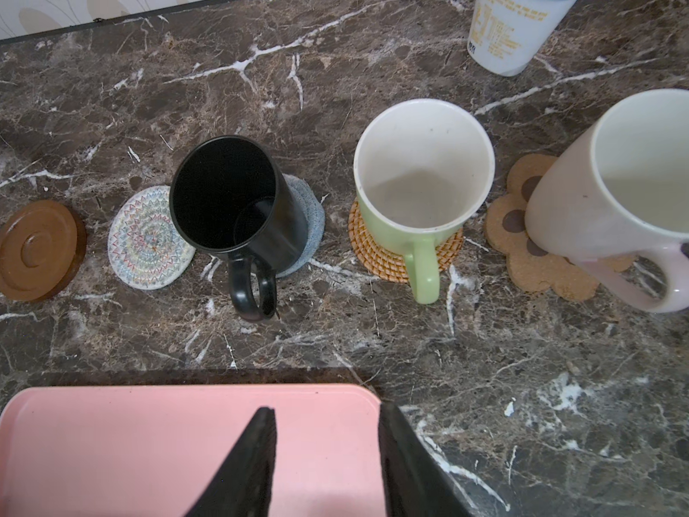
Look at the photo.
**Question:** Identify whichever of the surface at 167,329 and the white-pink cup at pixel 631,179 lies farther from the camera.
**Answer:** surface at 167,329

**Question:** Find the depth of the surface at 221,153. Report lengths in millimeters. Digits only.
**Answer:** 212

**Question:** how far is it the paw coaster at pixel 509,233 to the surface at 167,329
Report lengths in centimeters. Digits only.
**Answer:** 33.9

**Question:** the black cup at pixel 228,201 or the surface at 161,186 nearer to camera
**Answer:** black cup at pixel 228,201

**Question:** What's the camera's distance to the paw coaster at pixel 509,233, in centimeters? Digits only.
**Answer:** 26.9

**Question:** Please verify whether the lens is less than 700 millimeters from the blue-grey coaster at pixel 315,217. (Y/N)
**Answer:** Y.

